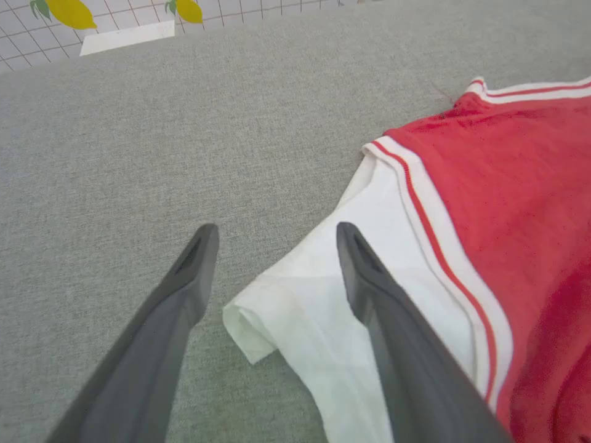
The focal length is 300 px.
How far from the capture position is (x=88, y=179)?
0.563 ft

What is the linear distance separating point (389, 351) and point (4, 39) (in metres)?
0.955

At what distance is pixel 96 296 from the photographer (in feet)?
0.459

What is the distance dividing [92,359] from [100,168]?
112mm

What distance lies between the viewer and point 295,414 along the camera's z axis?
123mm

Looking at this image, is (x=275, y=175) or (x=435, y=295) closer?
(x=435, y=295)

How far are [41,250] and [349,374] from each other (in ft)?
0.555

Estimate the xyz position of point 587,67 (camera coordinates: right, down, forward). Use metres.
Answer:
(0.217, -0.114, 0.227)

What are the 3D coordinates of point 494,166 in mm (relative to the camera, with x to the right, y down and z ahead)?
(106, -30, 168)

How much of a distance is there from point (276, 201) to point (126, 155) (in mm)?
103

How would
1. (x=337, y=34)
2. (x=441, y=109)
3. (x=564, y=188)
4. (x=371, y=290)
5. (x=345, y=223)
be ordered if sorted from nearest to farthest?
1. (x=371, y=290)
2. (x=345, y=223)
3. (x=564, y=188)
4. (x=441, y=109)
5. (x=337, y=34)

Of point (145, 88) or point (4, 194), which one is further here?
point (145, 88)

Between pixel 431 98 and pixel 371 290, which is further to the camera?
pixel 431 98

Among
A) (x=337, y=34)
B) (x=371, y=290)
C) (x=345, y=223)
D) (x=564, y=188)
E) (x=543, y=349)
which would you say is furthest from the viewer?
(x=337, y=34)

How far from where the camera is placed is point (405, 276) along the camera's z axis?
0.141 metres

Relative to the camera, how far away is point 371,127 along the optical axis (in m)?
0.191

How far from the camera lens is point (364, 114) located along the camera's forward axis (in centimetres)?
19.7

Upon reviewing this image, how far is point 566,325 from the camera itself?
0.124m

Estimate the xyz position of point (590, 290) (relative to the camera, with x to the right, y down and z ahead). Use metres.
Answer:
(0.121, 0.028, 0.130)

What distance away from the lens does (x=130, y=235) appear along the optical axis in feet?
0.507

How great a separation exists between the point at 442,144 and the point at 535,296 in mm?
88

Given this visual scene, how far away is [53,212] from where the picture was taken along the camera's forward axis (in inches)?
6.33
